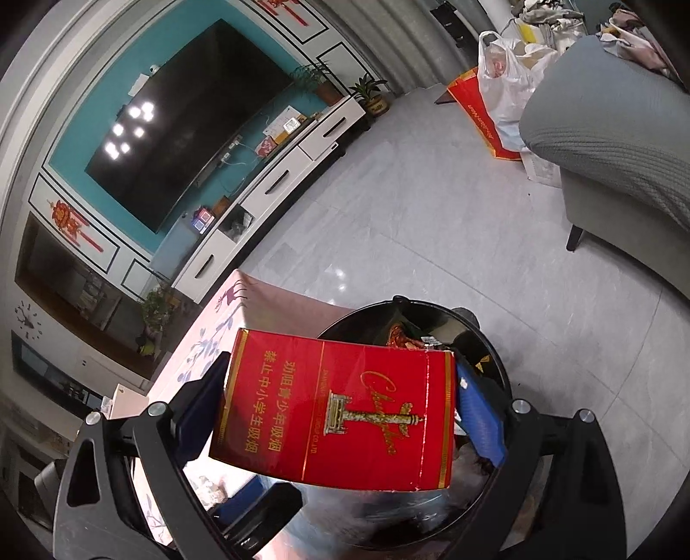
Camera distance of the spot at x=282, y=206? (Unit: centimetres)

190.8 centimetres

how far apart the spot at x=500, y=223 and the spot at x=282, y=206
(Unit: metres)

1.582 metres

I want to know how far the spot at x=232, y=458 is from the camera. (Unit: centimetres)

7.4 centimetres

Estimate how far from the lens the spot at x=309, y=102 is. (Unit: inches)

71.8 inches

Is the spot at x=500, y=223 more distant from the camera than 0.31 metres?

yes

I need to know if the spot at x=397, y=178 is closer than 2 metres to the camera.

yes

